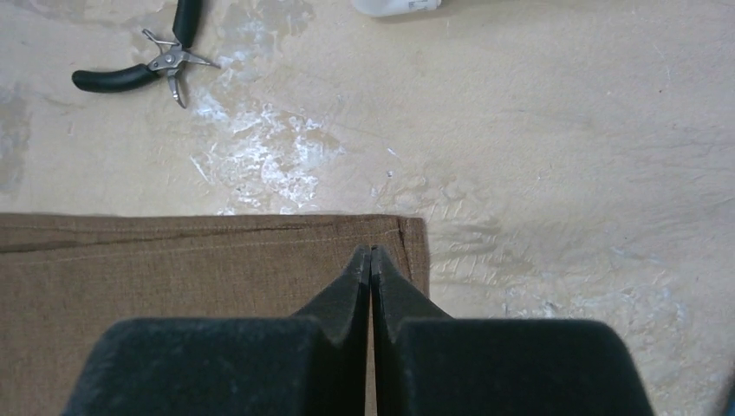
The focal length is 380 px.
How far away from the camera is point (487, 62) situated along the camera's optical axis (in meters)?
0.208

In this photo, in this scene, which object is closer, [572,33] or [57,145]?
[572,33]

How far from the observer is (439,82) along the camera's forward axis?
0.213 m

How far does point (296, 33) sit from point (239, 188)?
101 mm

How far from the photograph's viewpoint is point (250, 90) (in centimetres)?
23.2

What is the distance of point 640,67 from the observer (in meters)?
0.195

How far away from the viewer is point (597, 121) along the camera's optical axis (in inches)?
7.82

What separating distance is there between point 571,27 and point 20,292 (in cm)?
39.1

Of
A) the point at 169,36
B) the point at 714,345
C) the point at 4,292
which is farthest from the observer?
the point at 4,292

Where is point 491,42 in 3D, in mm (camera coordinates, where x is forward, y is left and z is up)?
(208, -65, 96)

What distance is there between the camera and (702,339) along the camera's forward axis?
0.622 feet

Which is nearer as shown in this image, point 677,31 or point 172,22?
point 677,31

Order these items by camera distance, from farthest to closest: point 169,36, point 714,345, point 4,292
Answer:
point 4,292, point 169,36, point 714,345

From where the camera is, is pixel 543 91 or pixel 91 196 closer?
pixel 543 91

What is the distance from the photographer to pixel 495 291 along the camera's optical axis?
0.207 m

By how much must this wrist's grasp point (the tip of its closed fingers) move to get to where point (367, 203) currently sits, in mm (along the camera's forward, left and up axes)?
(70, 2, 22)

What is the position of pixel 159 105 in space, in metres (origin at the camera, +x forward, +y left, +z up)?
(0.243, 0.140, 0.071)

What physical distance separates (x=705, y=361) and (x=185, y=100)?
329 millimetres

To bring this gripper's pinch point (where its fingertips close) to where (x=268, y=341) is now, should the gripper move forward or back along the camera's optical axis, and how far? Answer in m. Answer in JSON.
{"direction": "back", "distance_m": 0.117}

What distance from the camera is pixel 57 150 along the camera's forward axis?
25.6cm

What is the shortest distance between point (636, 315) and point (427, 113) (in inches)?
6.09

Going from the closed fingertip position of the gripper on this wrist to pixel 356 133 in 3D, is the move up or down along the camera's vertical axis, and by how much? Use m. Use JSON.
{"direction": "up", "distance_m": 0.062}

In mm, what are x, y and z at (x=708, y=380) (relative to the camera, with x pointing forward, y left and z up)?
(189, -170, -84)

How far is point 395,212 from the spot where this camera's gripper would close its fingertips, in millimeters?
70

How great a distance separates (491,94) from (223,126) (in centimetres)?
16.2

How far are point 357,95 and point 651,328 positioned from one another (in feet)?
0.666

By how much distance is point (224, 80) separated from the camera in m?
0.235
